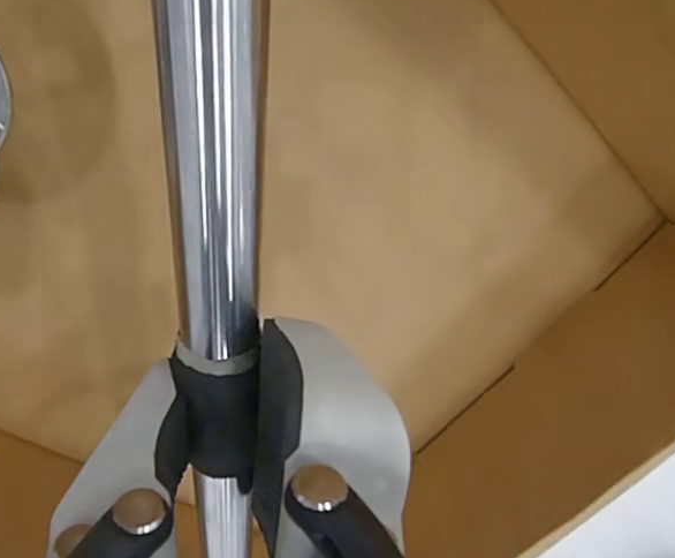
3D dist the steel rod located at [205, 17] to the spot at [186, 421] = 71 mm
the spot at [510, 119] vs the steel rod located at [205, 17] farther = the spot at [510, 119]
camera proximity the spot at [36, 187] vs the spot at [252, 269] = the spot at [252, 269]
